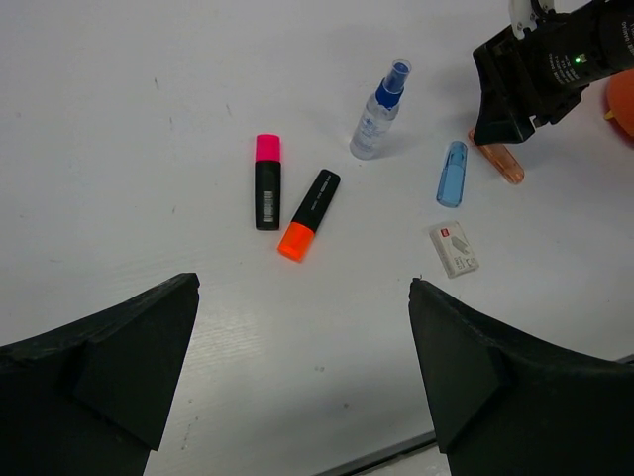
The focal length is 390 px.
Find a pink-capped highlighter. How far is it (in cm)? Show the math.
Position in the image: (267, 144)
Edge pixels: (255, 182), (280, 182)
Span in pixels = 280 - 255 = 25 px
Physical span: about 2.6 cm
Depth = focal length * physical span / span in pixels = 390 * 2.6 / 25 = 40.6 cm
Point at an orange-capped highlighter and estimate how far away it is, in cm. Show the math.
Position in the image: (295, 242)
Edge pixels: (298, 209), (321, 221)
Span in pixels = sqrt((321 - 298)^2 + (221 - 209)^2) = 26 px
Physical span: about 2.6 cm
Depth = focal length * physical span / span in pixels = 390 * 2.6 / 26 = 39.0 cm
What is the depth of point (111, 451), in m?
0.09
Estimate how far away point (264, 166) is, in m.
0.40
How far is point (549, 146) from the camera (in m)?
0.49
